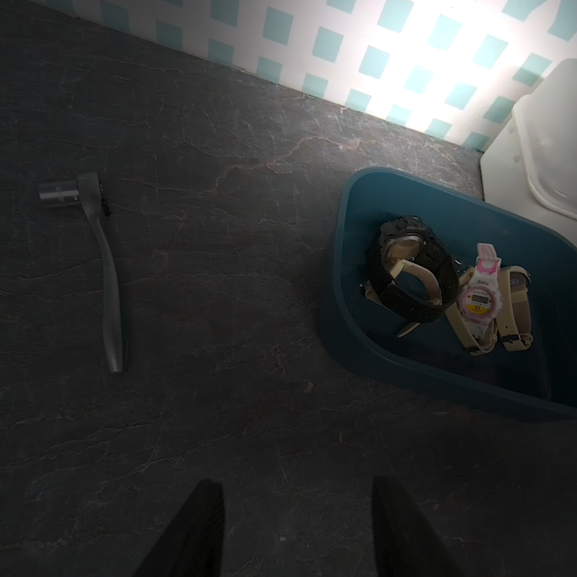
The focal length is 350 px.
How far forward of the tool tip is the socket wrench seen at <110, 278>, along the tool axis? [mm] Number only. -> 158
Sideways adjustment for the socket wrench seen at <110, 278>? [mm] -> left: 123
